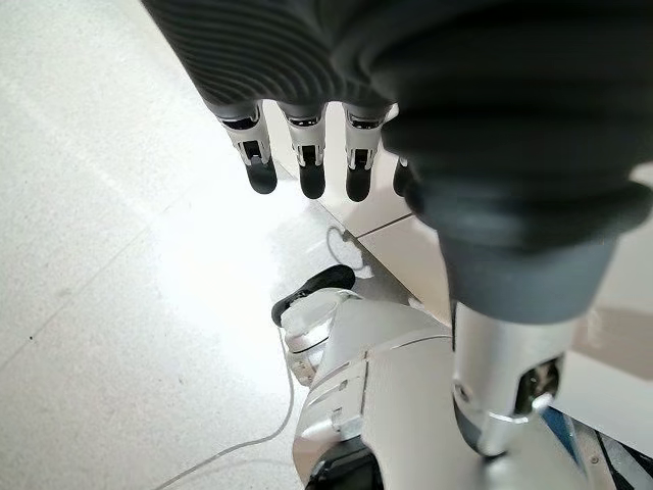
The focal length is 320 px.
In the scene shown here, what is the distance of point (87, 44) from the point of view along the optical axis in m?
0.569

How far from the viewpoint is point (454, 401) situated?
0.098 m

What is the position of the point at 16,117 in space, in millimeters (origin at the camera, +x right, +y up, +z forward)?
(-556, 256, 555)

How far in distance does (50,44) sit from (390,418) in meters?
0.812

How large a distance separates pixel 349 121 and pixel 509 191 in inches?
4.36

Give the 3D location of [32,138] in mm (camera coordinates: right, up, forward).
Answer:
(-530, 221, 560)

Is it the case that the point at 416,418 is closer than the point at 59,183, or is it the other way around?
the point at 416,418

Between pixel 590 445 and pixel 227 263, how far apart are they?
0.645 meters

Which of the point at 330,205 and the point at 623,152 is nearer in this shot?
the point at 623,152

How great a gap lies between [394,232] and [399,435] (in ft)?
1.033

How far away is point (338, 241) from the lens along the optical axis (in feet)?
2.110

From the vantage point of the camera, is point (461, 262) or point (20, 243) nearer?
point (461, 262)

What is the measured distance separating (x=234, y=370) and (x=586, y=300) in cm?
63.9

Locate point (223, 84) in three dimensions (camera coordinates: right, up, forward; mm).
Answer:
(-30, 49, 88)

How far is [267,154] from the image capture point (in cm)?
15.4

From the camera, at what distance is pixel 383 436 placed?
14.5 centimetres

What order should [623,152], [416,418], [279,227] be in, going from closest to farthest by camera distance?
[623,152]
[416,418]
[279,227]

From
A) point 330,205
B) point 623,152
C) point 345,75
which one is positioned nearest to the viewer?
point 623,152

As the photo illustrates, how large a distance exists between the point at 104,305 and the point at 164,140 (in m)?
0.322

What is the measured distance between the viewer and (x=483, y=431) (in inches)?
3.68

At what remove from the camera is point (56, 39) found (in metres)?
0.561

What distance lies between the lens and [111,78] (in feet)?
1.891

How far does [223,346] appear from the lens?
61.7 cm
